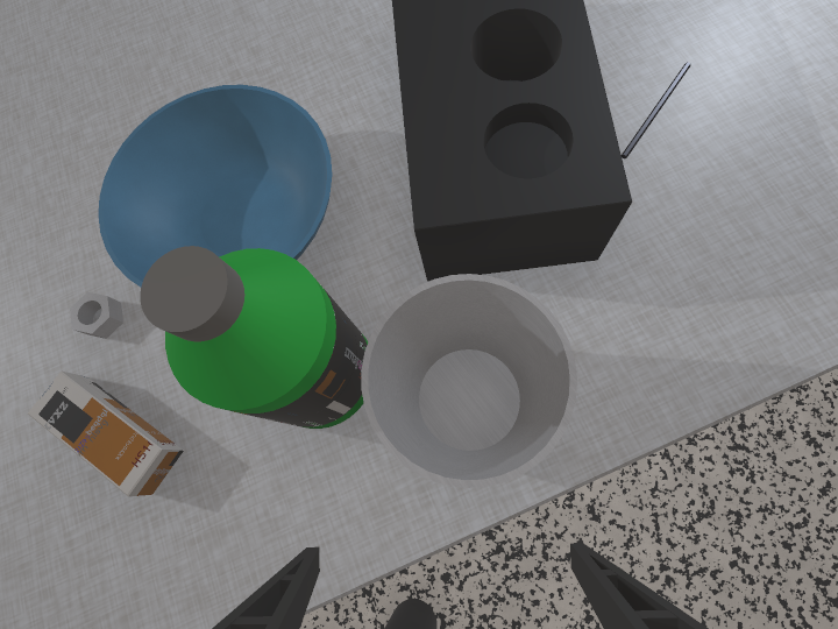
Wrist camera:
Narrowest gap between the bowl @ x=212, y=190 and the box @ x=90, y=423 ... 7.1 cm
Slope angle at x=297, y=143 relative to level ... 52 degrees
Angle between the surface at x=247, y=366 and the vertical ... 36 degrees
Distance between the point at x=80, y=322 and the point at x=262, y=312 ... 21.1 cm
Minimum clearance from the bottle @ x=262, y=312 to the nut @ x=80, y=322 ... 10.4 cm
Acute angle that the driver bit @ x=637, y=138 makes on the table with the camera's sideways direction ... 54 degrees
